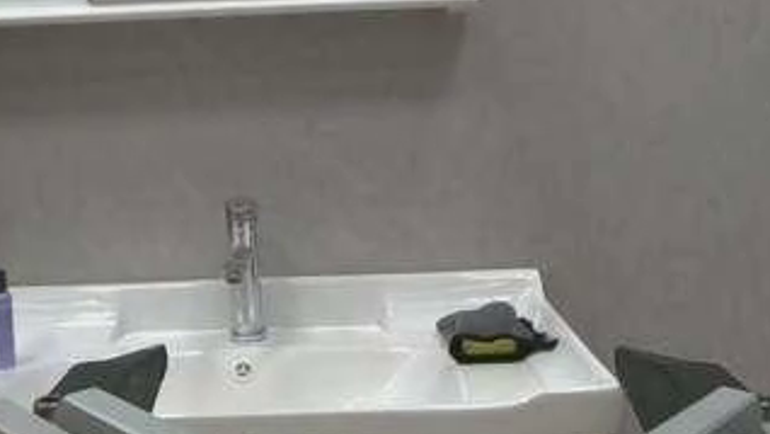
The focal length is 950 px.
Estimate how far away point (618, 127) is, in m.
1.271
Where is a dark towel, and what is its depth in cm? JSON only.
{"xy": [490, 333], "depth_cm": 109.0}
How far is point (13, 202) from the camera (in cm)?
130.9
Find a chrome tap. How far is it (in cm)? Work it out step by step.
Position in the image: (243, 272)
Endpoints: (238, 199), (247, 339)
Apparent size = √((247 − 238)² + (339 − 199)²) = 140 px
Real size ≈ 18.6 cm
Depth = focal length × real size ÷ apparent size = 950 × 18.6 ÷ 140 = 126.2 cm
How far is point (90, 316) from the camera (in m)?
1.279
